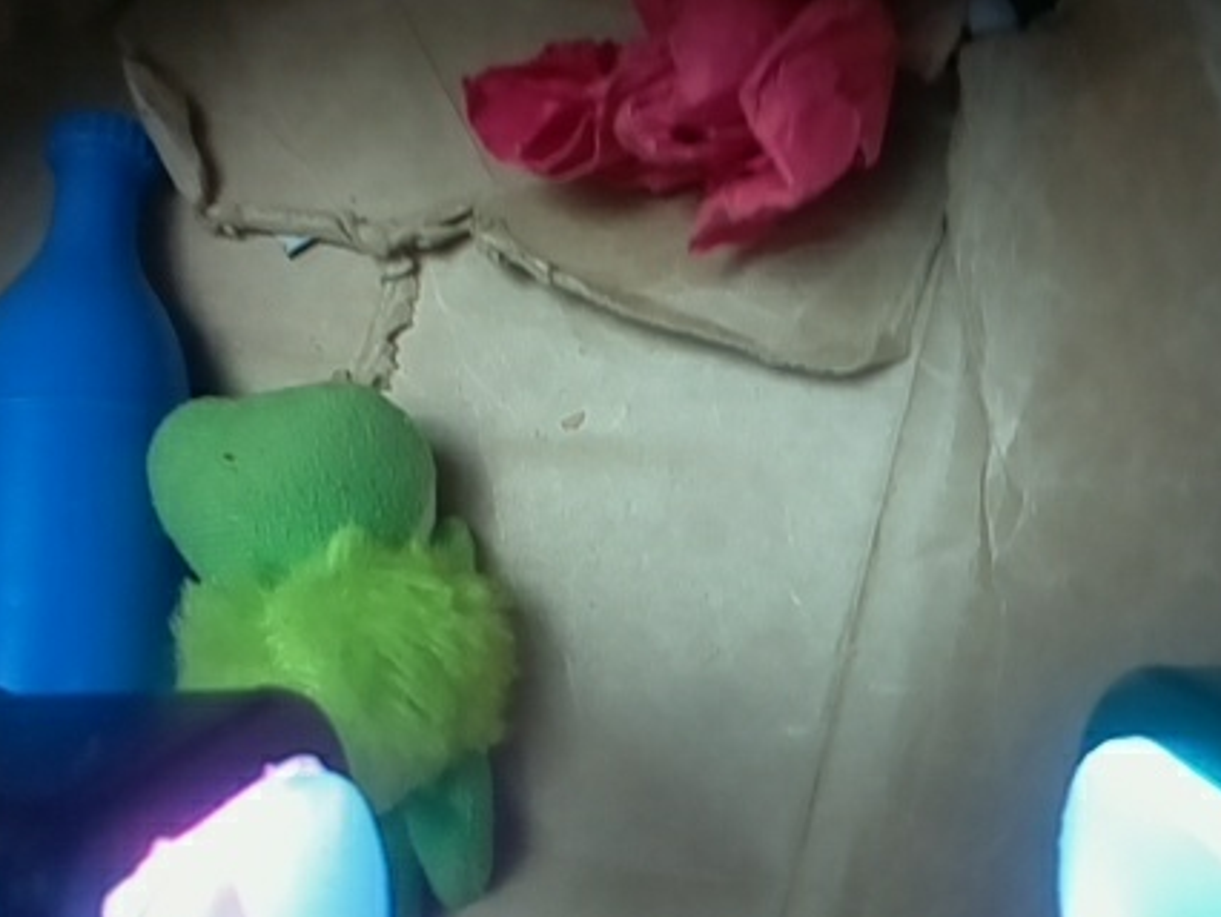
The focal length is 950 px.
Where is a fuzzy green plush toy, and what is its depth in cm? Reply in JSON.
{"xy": [331, 594], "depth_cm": 12.0}
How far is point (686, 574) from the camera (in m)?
0.15
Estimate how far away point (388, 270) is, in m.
0.16
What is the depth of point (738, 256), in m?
0.16
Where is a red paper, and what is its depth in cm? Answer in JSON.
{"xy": [746, 101], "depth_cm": 12.3}
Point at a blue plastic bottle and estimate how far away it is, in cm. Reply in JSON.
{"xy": [50, 565], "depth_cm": 12.5}
